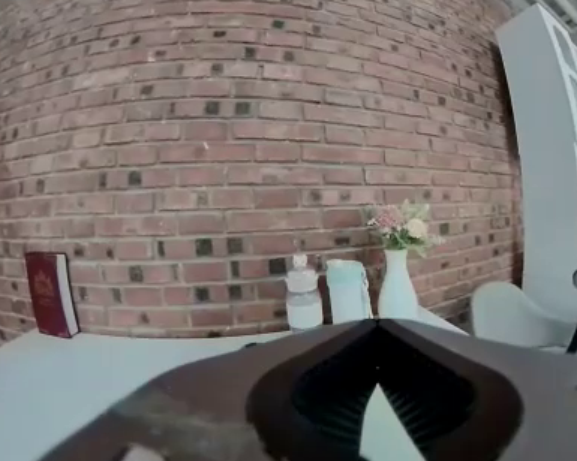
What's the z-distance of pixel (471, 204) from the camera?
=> 61.7 cm.
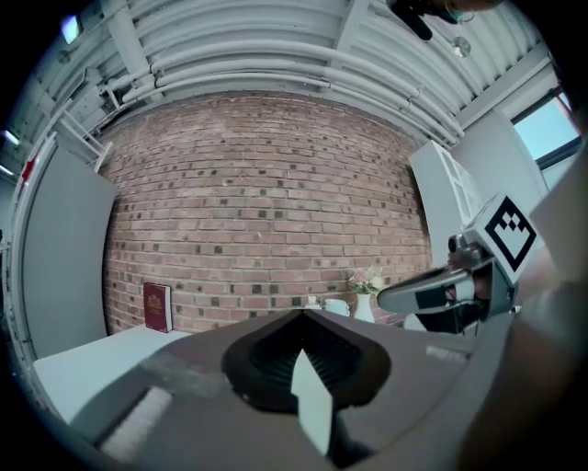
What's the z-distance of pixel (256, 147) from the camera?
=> 71.4 cm.
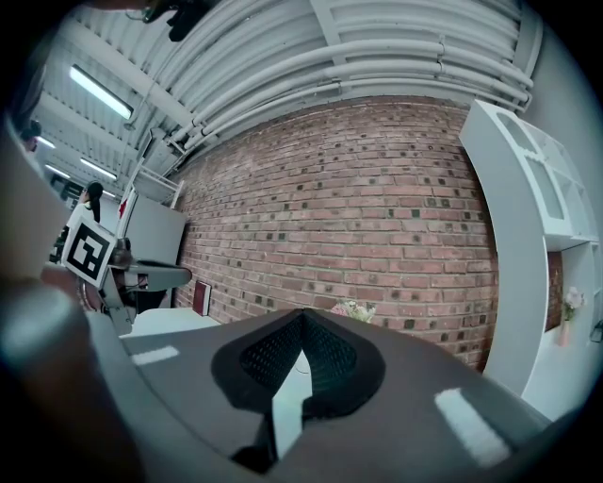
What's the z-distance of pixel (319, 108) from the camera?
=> 94.6 cm.
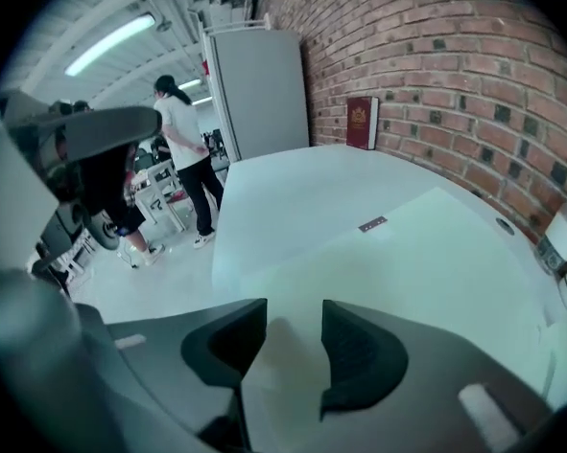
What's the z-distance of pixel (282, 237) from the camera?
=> 19.4 cm.
